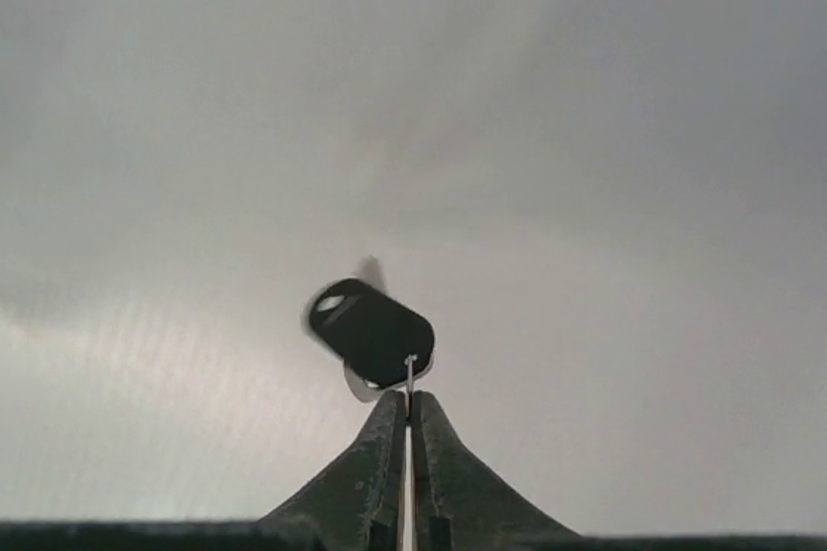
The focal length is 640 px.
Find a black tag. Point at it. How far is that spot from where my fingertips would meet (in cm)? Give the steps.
Where the fingertips would meet: at (406, 403), depth ≈ 14.9 cm
Black tag: at (368, 328), depth ≈ 22.5 cm
Forward = object depth − fingertip depth = 22.5 − 14.9 = 7.6 cm
Right of the fingertips ≈ -1.4 cm
Down from the fingertips ≈ -1.8 cm
Distance = √(forward² + right² + down²) = √(7.6² + (-1.4)² + (-1.8)²) = 7.9 cm
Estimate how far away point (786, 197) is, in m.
0.212
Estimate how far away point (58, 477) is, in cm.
24.4
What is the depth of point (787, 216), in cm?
21.4
